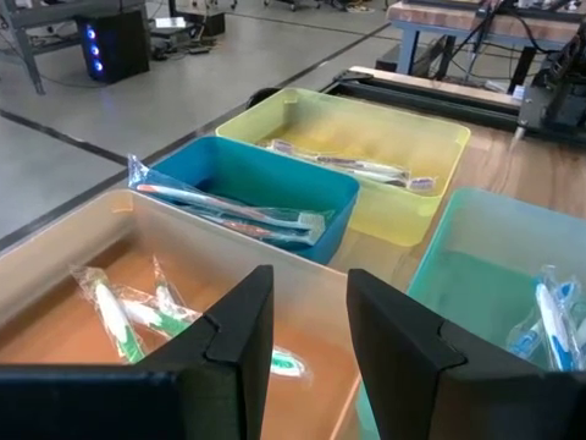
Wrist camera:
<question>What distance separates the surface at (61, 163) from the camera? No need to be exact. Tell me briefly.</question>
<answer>The camera is separated from the surface at (61, 163) by 220 cm.</answer>
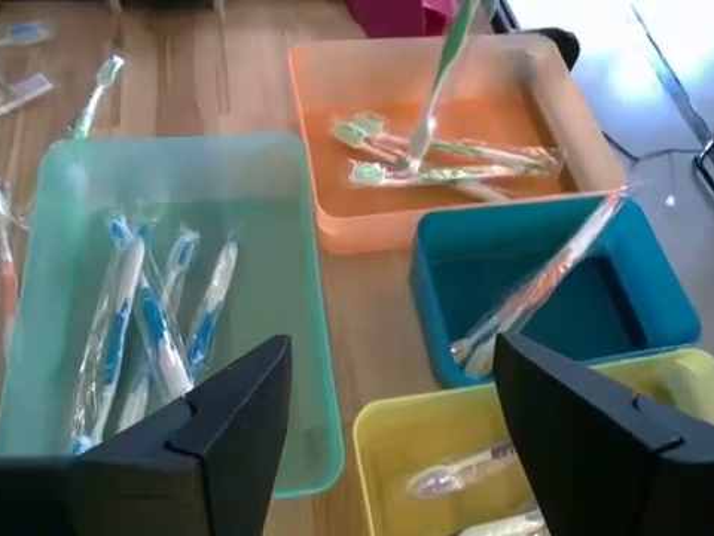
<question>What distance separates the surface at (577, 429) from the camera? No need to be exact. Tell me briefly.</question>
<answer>The camera is separated from the surface at (577, 429) by 7 cm.</answer>
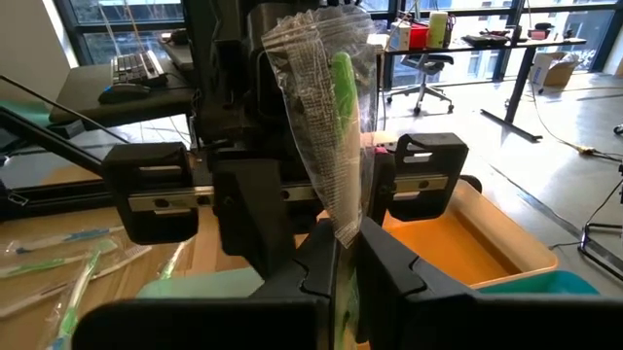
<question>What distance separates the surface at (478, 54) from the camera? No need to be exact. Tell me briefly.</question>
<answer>The camera is separated from the surface at (478, 54) by 354 cm.</answer>
